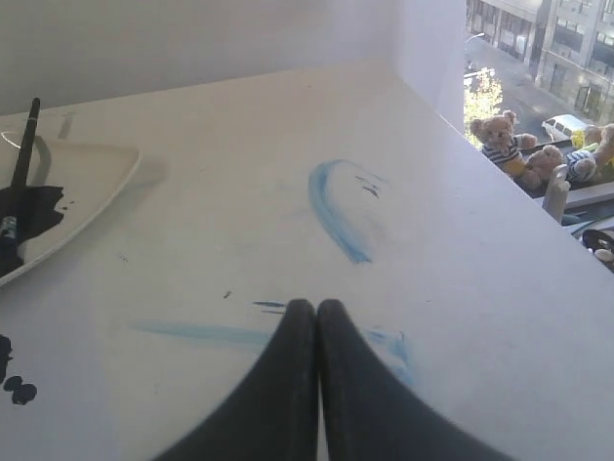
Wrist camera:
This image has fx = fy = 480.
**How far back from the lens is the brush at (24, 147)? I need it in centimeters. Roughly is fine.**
Approximately 53 cm.

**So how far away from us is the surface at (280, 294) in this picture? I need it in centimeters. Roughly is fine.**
Approximately 35 cm.

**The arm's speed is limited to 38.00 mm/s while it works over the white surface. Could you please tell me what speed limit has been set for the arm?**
38.00 mm/s

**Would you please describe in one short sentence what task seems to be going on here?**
It seems that marks are being painted or drawn on a white surface.

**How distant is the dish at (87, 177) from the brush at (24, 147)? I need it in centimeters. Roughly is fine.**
Approximately 11 cm.

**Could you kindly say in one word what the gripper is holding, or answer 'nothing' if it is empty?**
Nothing

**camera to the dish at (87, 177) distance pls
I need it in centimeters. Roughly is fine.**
Approximately 49 cm.

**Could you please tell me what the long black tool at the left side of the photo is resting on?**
It is resting on a white plate with a dark substance on it.

